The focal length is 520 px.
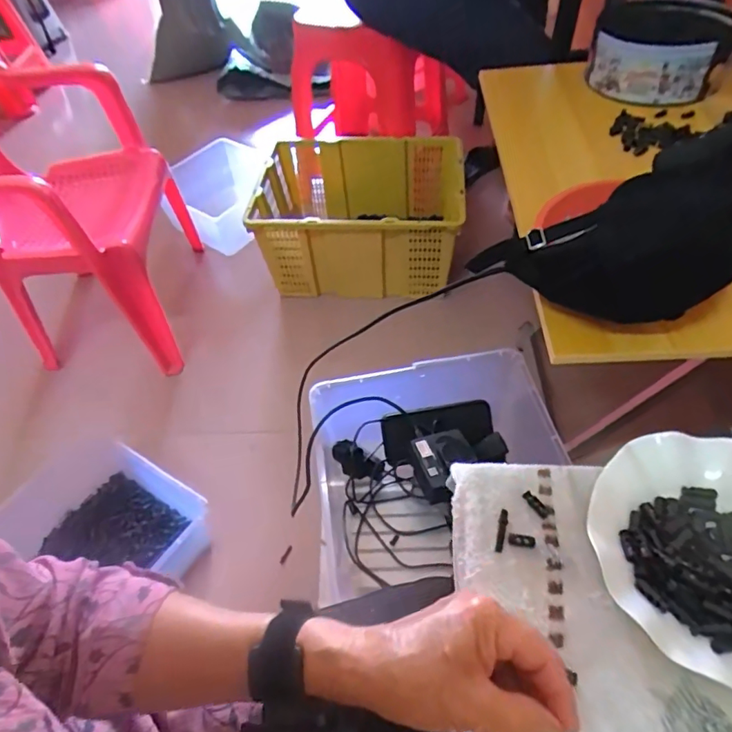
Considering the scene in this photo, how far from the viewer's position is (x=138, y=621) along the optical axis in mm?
329

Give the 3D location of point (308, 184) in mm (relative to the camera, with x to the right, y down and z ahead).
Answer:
(-159, -498, 1421)

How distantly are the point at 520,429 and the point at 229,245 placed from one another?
0.946m

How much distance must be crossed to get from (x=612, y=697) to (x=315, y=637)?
20.8cm

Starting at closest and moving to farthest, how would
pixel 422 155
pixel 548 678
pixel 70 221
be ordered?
pixel 548 678, pixel 70 221, pixel 422 155

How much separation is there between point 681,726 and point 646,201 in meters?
0.395

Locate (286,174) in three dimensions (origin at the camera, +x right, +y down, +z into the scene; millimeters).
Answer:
(-213, -511, 1378)

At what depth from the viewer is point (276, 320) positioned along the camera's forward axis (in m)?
1.367

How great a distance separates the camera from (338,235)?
114.7 cm

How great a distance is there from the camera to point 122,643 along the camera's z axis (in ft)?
1.052

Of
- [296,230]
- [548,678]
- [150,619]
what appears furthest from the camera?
[296,230]

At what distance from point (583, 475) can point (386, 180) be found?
3.806 feet

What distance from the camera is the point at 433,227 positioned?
43.62 inches

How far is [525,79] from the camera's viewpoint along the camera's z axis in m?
0.838

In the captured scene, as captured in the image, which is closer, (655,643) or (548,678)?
(548,678)

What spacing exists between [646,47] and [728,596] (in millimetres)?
699

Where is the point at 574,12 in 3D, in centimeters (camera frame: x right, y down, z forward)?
(37.0, -62.8, 91.7)

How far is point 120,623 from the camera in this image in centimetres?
32.7

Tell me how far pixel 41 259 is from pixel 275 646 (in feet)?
3.111

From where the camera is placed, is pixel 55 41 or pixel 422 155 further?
pixel 55 41

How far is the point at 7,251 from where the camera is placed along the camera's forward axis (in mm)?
977

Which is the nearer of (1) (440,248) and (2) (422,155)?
(1) (440,248)

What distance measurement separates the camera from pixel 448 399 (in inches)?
30.38
